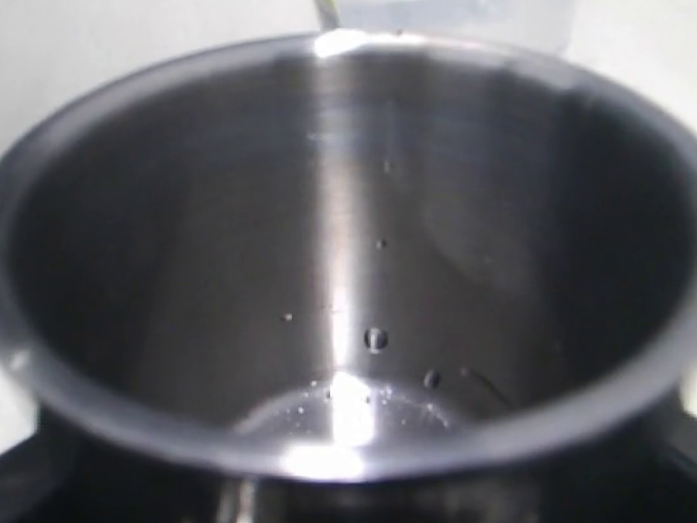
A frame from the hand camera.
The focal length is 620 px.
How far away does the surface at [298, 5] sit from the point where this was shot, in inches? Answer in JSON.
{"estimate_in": 14.0}
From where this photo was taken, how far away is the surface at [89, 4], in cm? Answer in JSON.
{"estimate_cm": 39.5}
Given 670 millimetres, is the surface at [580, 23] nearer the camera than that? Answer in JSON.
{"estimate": true}
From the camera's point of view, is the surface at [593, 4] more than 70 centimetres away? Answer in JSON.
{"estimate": false}
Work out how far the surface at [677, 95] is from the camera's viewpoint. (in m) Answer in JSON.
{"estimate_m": 0.246}
